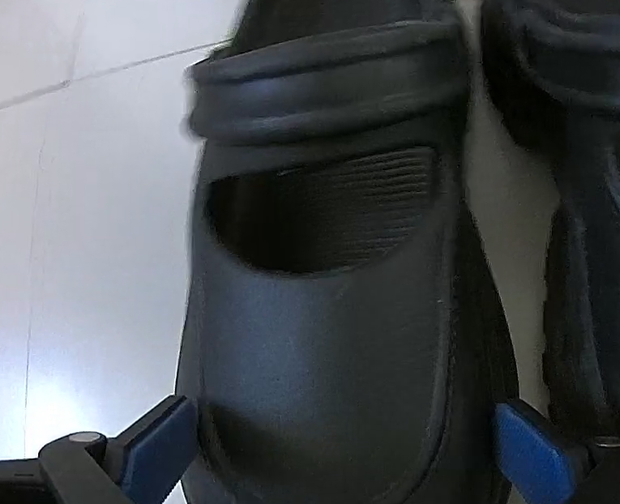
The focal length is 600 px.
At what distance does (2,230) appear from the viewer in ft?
0.942

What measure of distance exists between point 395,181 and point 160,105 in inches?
7.11

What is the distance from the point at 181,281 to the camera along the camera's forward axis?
0.825 feet

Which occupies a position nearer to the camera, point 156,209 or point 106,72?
point 156,209

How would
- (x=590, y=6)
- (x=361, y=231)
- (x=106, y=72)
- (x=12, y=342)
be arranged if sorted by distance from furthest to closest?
(x=106, y=72)
(x=12, y=342)
(x=590, y=6)
(x=361, y=231)

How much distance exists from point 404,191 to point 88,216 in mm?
184

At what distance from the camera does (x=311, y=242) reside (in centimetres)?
14.3

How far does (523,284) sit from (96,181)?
20.1 centimetres

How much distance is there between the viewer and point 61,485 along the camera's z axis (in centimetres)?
7.9

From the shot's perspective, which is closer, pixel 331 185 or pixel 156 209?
pixel 331 185

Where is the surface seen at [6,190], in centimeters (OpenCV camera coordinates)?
(-16.4, -3.4, 29.5)

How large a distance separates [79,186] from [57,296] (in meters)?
0.055

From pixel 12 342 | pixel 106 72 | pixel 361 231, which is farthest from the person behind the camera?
pixel 106 72

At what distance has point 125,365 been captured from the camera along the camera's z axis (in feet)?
0.805

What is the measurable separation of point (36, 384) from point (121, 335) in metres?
0.051

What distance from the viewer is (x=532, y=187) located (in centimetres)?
22.7

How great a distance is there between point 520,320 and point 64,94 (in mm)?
261

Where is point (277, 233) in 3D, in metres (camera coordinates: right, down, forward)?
(-0.008, -0.004, 0.146)

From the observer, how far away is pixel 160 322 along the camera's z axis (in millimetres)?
247

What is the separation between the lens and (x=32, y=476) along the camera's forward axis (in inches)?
3.29

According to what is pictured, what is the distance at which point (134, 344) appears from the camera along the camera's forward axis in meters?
0.247

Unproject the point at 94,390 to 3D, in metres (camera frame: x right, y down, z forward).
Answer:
(-0.094, 0.059, 0.245)
